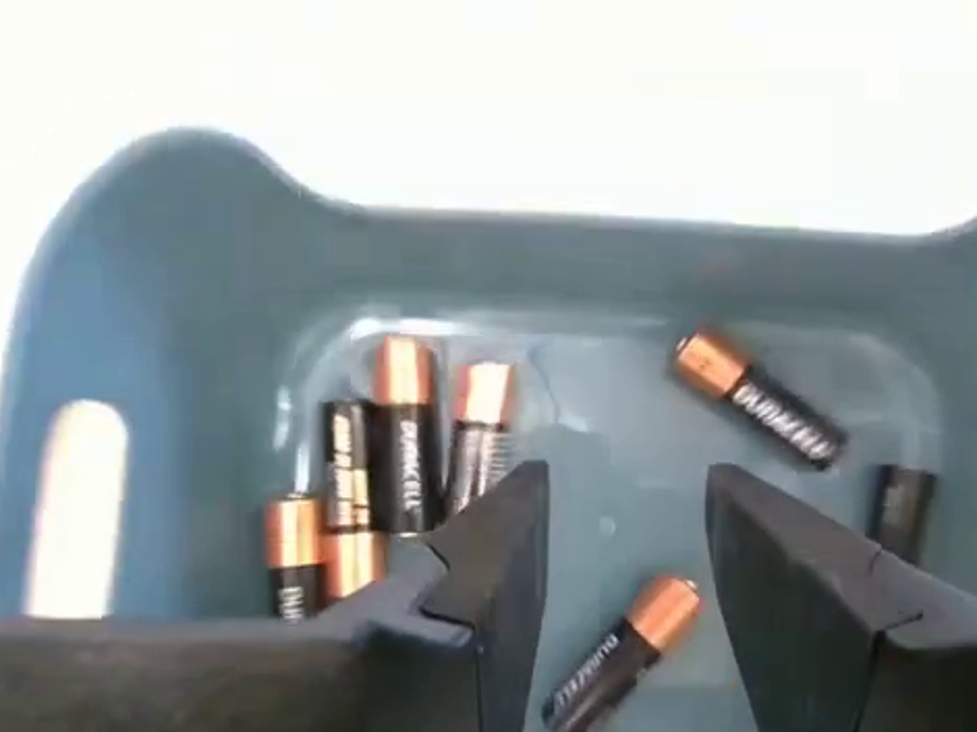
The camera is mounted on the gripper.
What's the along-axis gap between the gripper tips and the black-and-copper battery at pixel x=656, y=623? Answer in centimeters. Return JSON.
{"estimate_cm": 4.0}

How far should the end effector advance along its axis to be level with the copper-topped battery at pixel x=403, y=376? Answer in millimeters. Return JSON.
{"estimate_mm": 64}

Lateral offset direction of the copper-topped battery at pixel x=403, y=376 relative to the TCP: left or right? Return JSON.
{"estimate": "left"}

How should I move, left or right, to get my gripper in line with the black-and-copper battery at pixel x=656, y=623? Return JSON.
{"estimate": "right"}

